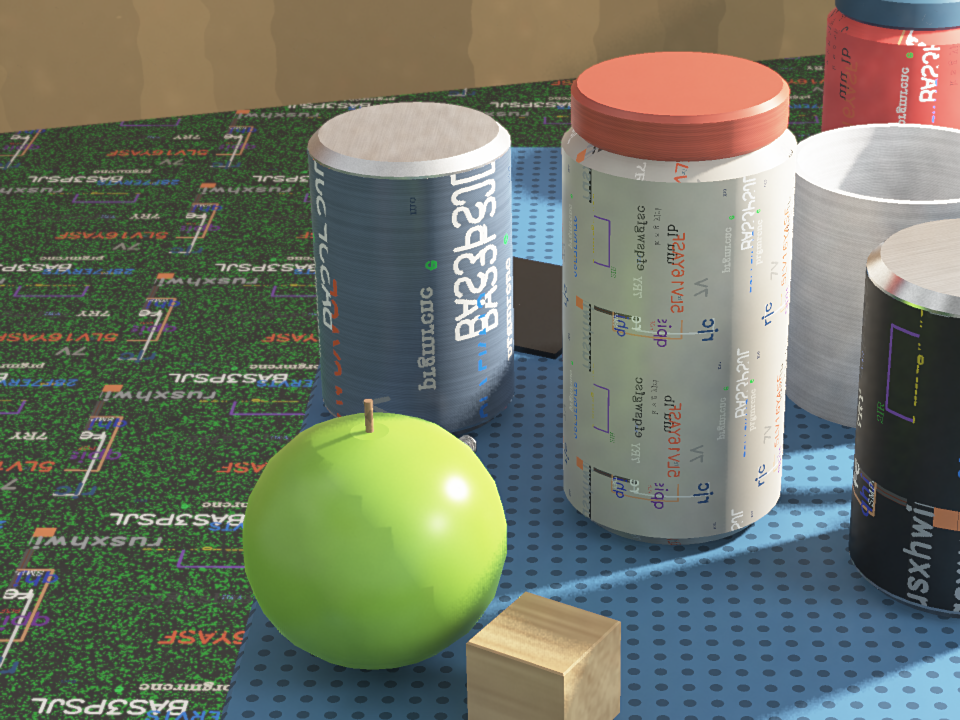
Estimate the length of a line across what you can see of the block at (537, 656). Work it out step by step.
Actual span ≈ 4.6 cm
Endpoints: (466, 656), (620, 656)
Span in the image = 620 − 466 = 154 px
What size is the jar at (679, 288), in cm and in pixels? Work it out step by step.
Actual span ≈ 16.4 cm
Endpoints: (679, 52), (679, 544)
Span in the image = 544 − 52 = 492 px
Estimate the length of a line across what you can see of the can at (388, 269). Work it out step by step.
Actual span ≈ 7.2 cm
Endpoints: (315, 271), (512, 267)
Span in the image = √((512 − 315)² + (271 − 267)²) = 197 px
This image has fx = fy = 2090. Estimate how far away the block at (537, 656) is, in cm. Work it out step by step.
Depth = focal length × actual span / span in the image = 2090 × 4.6 / 154 = 62.4 cm
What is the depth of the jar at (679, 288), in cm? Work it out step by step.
Depth = focal length × actual span / span in the image = 2090 × 16.4 / 492 = 69.7 cm
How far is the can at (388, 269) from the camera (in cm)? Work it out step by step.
Depth = focal length × actual span / span in the image = 2090 × 7.2 / 197 = 76.4 cm
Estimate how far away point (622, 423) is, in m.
0.687
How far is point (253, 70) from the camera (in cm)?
387.0
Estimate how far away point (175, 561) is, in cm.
242.1
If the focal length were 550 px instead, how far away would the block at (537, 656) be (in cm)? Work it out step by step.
Depth = focal length × actual span / span in the image = 550 × 4.6 / 154 = 16.4 cm
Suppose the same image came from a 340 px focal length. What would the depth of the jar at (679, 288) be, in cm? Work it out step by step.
Depth = focal length × actual span / span in the image = 340 × 16.4 / 492 = 11.3 cm
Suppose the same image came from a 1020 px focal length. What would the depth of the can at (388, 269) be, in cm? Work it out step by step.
Depth = focal length × actual span / span in the image = 1020 × 7.2 / 197 = 37.3 cm
